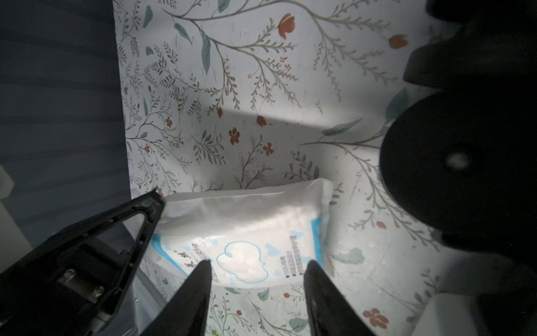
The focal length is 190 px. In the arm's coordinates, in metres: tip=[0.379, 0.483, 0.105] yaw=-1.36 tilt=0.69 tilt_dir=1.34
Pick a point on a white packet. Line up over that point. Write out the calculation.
White packet: pixel (258, 231)
Where the gripper would land: (290, 236)
Offset right in the picture ≈ -0.019 m
Offset up in the picture ≈ 0.002 m
Picture right, in the arm's axes = (cos(yaw), sin(yaw)) = (cos(-1.36), sin(-1.36)) = (0.209, -0.978)
Picture up, in the arm's axes = (-sin(yaw), cos(yaw)) = (0.978, 0.209)
Move = offset right · picture right + offset up · picture up = -0.019 · (0.209, -0.978) + 0.002 · (0.978, 0.209) = (-0.002, 0.019) m
New position = tip + move = (0.379, 0.483) + (-0.002, 0.019) = (0.377, 0.502) m
Distance to move = √((-0.002)² + 0.019²) = 0.019 m
Already lined up (within 0.02 m)? 0.019 < 0.02, so yes
